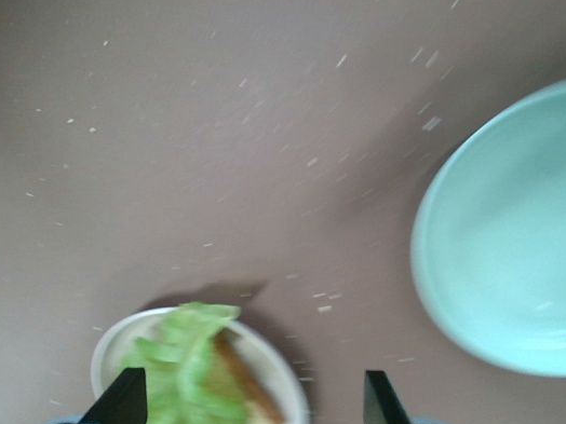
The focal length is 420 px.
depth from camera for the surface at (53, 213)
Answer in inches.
14.4 inches or so.
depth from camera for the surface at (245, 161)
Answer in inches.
12.3 inches or so.
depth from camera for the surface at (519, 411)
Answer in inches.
13.0 inches or so.
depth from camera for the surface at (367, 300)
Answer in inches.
12.9 inches or so.
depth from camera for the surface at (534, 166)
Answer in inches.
10.3 inches or so.
